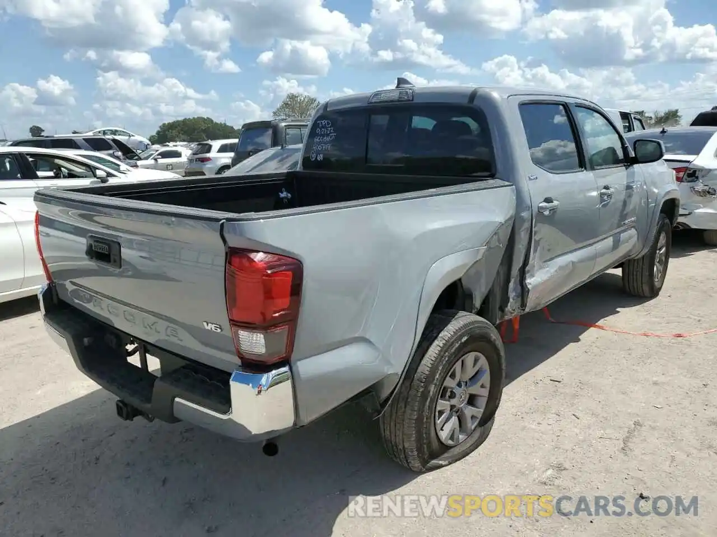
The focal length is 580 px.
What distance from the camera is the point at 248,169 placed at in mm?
8734

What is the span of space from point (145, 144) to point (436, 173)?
31.7 metres

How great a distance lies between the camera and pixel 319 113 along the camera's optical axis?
4.27 metres

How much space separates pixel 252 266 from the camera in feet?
6.46

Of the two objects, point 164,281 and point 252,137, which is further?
point 252,137

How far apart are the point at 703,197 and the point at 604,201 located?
389 centimetres

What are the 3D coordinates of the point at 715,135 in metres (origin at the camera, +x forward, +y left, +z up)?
(7.71, -4.78, 1.79)

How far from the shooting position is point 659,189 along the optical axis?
16.9ft

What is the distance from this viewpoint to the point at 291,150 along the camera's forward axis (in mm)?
9023

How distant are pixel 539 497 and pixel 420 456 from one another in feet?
1.96

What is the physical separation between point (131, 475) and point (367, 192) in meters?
2.17

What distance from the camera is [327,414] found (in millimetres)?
2357

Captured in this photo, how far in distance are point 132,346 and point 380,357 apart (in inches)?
63.5

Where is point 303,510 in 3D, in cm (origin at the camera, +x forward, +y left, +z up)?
(270, 26, -114)

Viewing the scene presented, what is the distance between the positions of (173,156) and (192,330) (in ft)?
68.7

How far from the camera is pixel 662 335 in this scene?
4.72 m

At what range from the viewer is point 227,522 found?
263 centimetres

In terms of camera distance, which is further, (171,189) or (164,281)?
(171,189)

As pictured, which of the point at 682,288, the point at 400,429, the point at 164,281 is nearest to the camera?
the point at 164,281

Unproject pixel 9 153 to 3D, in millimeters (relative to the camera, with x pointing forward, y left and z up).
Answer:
(6641, 4021, 1327)

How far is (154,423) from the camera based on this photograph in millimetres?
3525

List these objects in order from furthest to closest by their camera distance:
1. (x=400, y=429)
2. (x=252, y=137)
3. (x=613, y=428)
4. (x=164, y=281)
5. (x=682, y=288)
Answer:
(x=252, y=137)
(x=682, y=288)
(x=613, y=428)
(x=400, y=429)
(x=164, y=281)

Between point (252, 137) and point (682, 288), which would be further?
point (252, 137)
